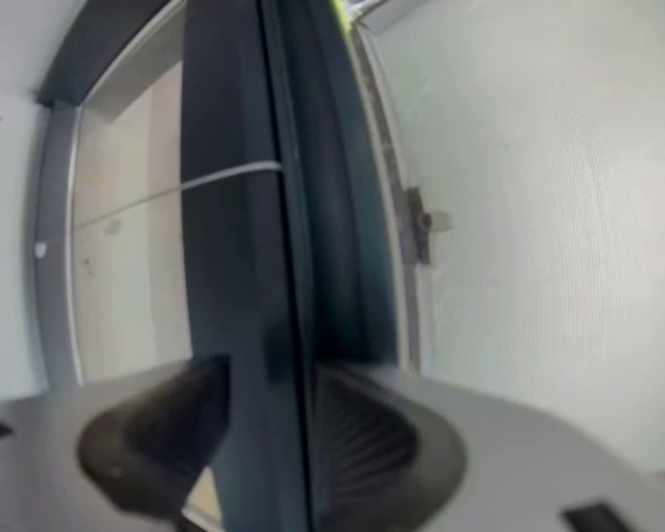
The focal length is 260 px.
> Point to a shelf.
can't see any shelf
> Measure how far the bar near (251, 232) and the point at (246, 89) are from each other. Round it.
0.08 m
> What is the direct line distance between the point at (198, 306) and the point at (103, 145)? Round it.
0.76 m
